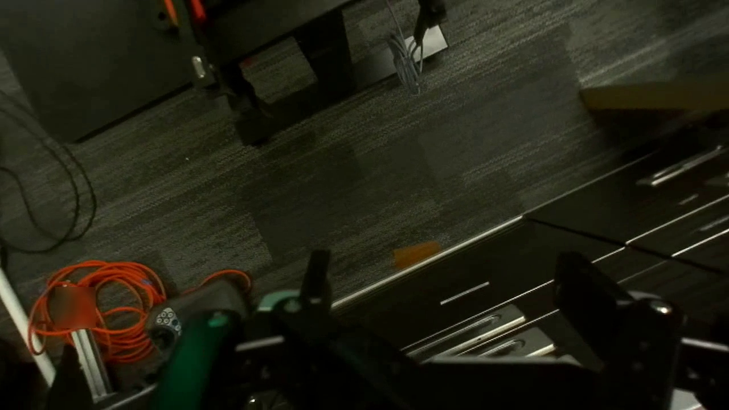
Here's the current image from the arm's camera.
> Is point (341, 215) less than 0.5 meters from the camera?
No.
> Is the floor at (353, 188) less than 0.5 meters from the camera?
No.
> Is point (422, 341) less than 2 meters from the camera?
Yes.
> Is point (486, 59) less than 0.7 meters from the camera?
No.
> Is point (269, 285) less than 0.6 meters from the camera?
No.
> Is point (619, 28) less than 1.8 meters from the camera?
Yes.
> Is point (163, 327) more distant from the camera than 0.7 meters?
Yes.
